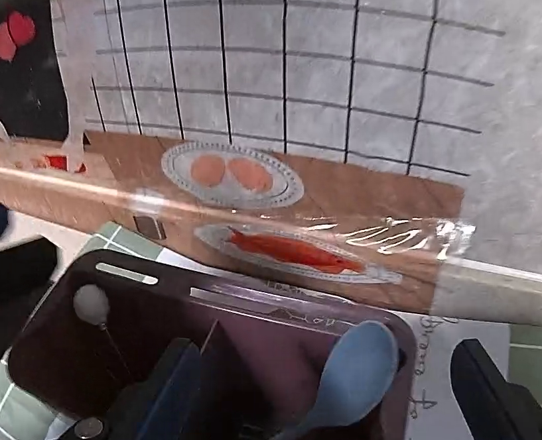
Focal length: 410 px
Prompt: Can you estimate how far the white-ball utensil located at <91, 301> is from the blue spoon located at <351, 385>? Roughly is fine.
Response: approximately 6 in

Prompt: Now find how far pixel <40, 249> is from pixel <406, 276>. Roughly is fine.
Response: approximately 9 in

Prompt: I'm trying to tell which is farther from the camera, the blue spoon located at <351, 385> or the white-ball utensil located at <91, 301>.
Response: the white-ball utensil

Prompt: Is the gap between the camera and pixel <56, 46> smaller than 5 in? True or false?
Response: false

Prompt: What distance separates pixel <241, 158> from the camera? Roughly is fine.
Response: approximately 11 in

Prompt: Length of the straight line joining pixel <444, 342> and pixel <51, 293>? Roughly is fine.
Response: approximately 10 in

